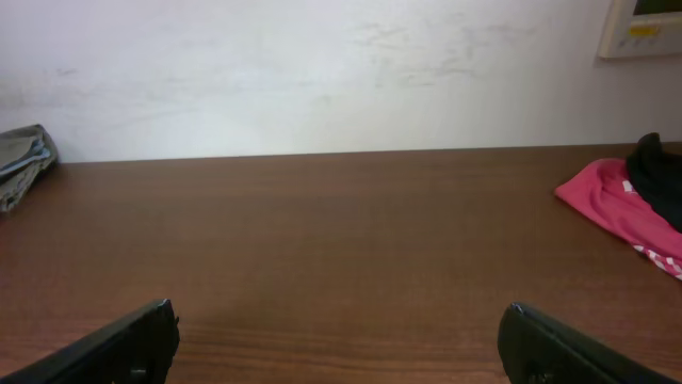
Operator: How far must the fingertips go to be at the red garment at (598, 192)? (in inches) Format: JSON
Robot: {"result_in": 17.7}
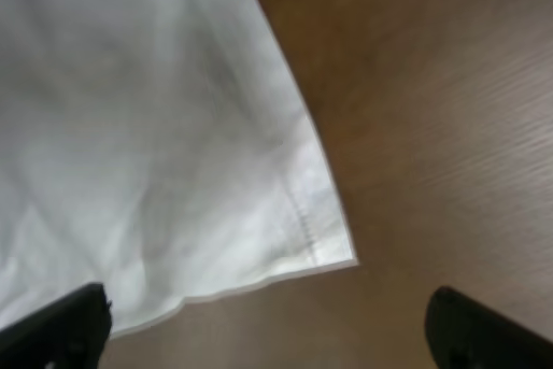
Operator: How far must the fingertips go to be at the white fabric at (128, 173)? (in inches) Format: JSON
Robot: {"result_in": 4.3}
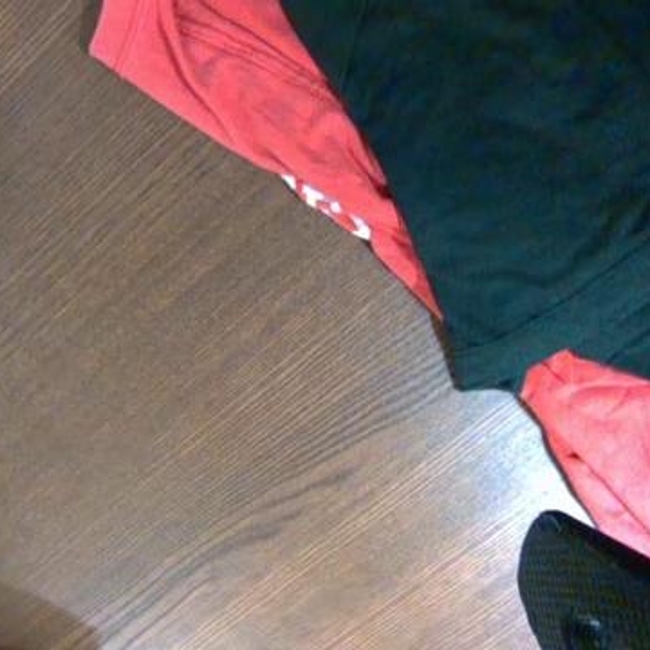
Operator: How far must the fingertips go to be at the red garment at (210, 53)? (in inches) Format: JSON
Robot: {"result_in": 10.1}
